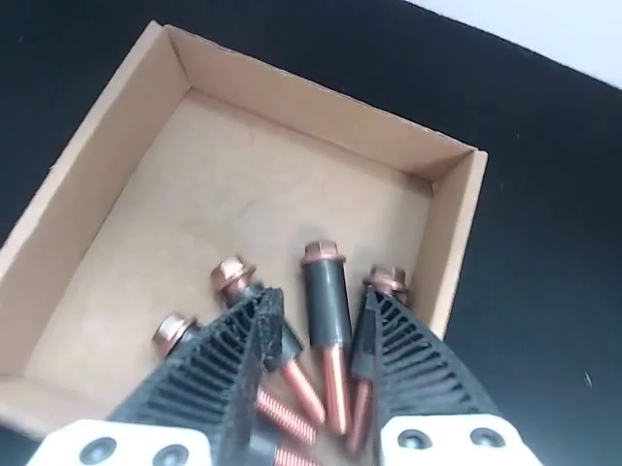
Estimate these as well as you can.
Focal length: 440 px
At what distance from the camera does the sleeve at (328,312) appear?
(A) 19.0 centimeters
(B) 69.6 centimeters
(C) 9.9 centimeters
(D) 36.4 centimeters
A
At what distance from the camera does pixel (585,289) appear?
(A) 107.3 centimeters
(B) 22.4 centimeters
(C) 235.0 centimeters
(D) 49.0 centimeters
B
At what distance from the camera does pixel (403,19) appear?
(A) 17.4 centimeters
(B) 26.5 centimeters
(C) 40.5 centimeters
B
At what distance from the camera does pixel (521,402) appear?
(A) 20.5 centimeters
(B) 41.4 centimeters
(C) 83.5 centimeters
A
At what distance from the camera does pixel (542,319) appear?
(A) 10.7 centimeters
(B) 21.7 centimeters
B
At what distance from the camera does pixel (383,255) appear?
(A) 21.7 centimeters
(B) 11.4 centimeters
A
